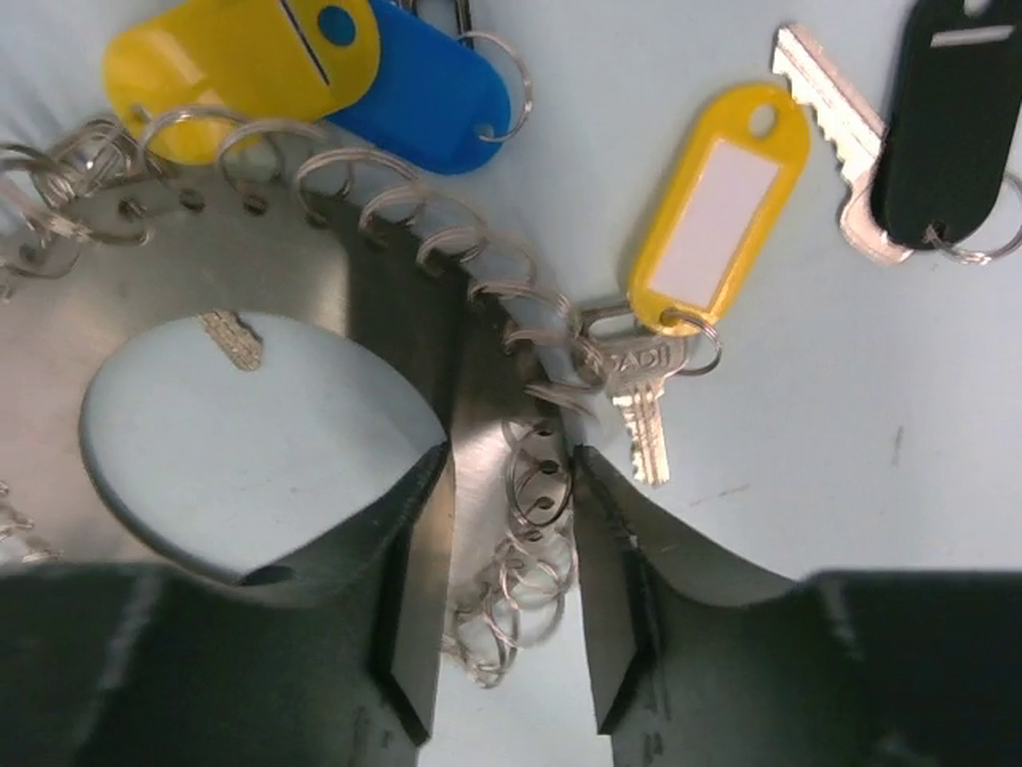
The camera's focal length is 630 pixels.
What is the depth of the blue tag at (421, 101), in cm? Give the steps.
Real size ≈ 2.2 cm
Opposite edges: (395, 153), (453, 39)
Apparent size = sqrt((453 - 395)^2 + (153 - 39)^2) = 128 px
Depth = focal length * real size / apparent size = 630 * 2.2 / 128 = 10.8 cm
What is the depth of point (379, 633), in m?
0.073
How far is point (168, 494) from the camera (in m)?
0.162
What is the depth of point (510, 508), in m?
0.159
